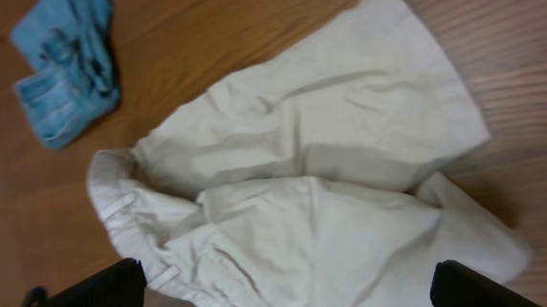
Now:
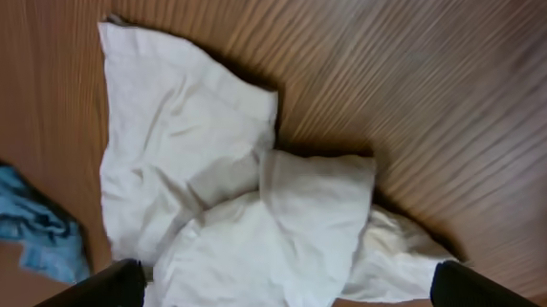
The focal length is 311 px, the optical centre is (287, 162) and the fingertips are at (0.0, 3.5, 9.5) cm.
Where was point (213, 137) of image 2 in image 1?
[392, 129]
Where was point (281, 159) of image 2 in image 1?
[454, 188]
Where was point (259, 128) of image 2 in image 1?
[453, 152]
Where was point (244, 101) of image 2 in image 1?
[462, 126]
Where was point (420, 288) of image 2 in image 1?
out of view
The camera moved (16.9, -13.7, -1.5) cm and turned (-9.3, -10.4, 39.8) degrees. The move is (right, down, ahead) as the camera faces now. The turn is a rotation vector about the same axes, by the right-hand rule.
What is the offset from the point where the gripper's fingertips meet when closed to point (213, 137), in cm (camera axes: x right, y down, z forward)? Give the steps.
In image 1: (392, 129)
Lens distortion: small
Corrected for the turn = (392, 129) rotated by (9.3, 10.4, -39.8) degrees = (391, -12)
Parallax in x = 391 - 213 = 178 px
Pixels from centre = 391 - 287 = 104 px
Depth = (focal length * move right - pixels from centre * move ahead) / parallax = (311 * 16.9 - 104 * (-1.5)) / 178 = (5255.9 - (-156)) / 178 = 5411.9 / 178 = 30.4 cm
Right of the camera = (x - centre x) * depth / focal length = (213 - 287) * 30.4 / 311 = -7.2 cm
Down from the camera = (y - centre y) * depth / focal length = (137 - 162) * 30.4 / 311 = -2.4 cm
Offset = (right, down, depth) - fingertips = (-7.2, -2.4, 30.4) - (0.0, 3.5, 9.5) = (-7.2, -5.9, 20.9) cm
Between the fingers? no
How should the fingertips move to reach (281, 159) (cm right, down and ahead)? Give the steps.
In image 1: (454, 188)
Lens distortion: small
Corrected for the turn = (454, 188) rotated by (9.3, 10.4, -39.8) degrees = (493, -11)
Parallax in x = 493 - 281 = 212 px
Pixels from centre = 493 - 287 = 206 px
Depth = (focal length * move right - pixels from centre * move ahead) / parallax = (311 * 16.9 - 206 * (-1.5)) / 212 = (5255.9 - (-309)) / 212 = 5564.9 / 212 = 26.2 cm
Right of the camera = (x - centre x) * depth / focal length = (281 - 287) * 26.2 / 311 = -0.5 cm
Down from the camera = (y - centre y) * depth / focal length = (159 - 162) * 26.2 / 311 = -0.3 cm
Offset = (right, down, depth) - fingertips = (-0.5, -0.3, 26.2) - (0.0, 3.5, 9.5) = (-0.5, -3.8, 16.7) cm
Between the fingers? no
